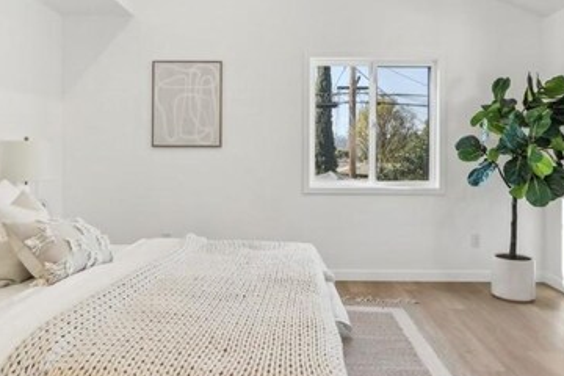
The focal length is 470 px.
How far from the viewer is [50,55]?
3.96m

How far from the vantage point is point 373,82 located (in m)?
4.19

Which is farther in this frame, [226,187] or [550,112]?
[226,187]

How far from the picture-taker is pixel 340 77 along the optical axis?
424 cm

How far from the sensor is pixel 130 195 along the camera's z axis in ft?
14.0

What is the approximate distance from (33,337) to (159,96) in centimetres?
307

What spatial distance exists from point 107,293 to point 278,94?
2.72 metres

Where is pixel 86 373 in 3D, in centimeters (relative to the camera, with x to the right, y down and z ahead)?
(-49, 47, 126)

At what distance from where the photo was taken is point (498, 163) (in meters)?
4.03

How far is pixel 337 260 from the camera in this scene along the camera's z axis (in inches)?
166

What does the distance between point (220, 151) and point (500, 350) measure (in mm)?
2672

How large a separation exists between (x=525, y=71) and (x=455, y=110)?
2.38 ft

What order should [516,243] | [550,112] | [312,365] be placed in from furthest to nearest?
[516,243] → [550,112] → [312,365]

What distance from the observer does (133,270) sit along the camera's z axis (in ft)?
7.06

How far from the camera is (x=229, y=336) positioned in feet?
4.79

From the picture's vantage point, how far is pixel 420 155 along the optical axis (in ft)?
13.9

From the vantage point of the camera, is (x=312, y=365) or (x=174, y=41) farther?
(x=174, y=41)

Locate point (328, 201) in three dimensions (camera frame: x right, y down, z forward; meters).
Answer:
(0.43, 0.11, 4.19)

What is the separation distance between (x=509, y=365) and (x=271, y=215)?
7.42ft

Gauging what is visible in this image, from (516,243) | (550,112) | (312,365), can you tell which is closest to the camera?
(312,365)

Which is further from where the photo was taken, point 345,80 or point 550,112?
point 345,80

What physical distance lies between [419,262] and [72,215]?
3113 mm

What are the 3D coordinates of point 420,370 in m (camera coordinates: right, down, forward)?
(0.73, 0.95, 2.47)
